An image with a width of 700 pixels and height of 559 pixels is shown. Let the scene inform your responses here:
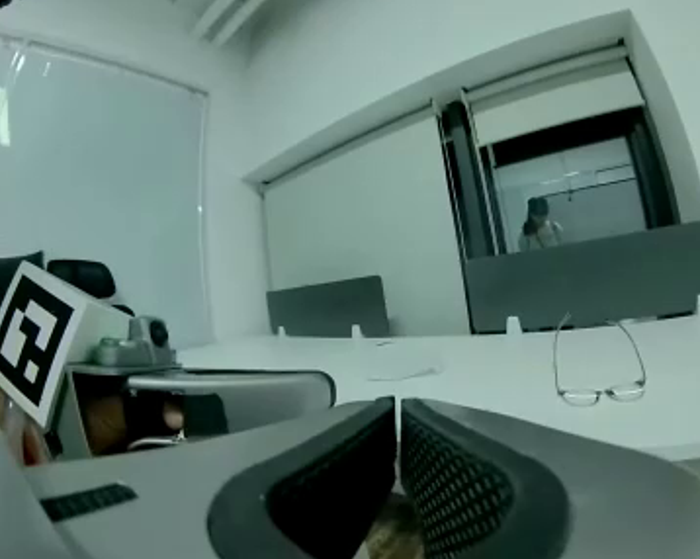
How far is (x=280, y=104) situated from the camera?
1.666 meters

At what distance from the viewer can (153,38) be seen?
143.7 cm

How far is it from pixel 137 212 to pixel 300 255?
0.965 metres

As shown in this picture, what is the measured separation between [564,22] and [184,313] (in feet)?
7.458

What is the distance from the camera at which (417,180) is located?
1.284 m

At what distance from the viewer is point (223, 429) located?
13.1 cm

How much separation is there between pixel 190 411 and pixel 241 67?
8.424 feet

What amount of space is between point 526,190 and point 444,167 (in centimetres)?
51.3

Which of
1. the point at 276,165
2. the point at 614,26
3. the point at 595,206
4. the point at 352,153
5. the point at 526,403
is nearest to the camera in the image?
the point at 526,403

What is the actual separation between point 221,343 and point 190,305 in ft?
0.916

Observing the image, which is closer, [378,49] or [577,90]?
[577,90]

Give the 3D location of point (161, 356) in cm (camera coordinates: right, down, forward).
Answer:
(-12.3, 5.1, 17.9)

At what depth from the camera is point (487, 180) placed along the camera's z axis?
1196 millimetres

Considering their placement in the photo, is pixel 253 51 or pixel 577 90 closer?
pixel 577 90

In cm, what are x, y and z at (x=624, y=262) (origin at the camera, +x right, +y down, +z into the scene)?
(76.9, -3.0, 62.1)

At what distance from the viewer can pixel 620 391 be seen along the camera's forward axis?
359 millimetres

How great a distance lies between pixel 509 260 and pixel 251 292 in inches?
62.15

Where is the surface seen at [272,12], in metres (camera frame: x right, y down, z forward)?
(-0.686, -2.055, 1.786)

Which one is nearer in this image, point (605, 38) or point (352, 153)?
point (605, 38)

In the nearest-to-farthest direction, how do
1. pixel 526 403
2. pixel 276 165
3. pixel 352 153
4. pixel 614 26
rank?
pixel 526 403 < pixel 614 26 < pixel 352 153 < pixel 276 165

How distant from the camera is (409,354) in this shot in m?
0.916

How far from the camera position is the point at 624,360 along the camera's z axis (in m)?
0.454

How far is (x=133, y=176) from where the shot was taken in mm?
1457
